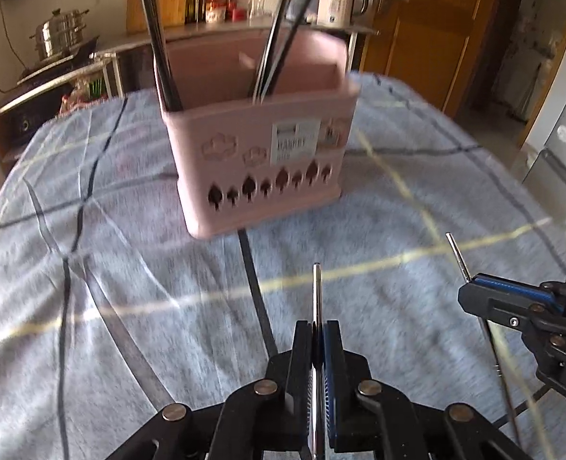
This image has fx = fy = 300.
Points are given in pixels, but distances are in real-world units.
| Distance (the spot at pixel 371,286, the spot at pixel 478,63) | 1992 mm |
| the spot at pixel 394,115 range from camera | 423 mm |
| distant one of the spot at pixel 433,421, the spot at pixel 483,316 | the spot at pixel 483,316 |
